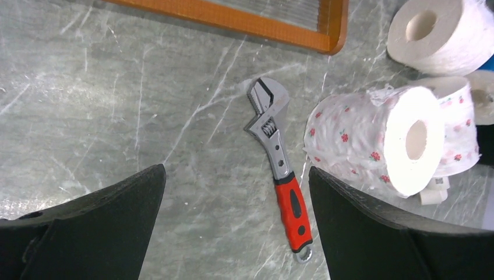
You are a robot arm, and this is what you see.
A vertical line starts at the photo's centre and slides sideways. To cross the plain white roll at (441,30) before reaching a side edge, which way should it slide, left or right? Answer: right
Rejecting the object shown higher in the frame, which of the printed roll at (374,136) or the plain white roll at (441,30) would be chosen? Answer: the printed roll
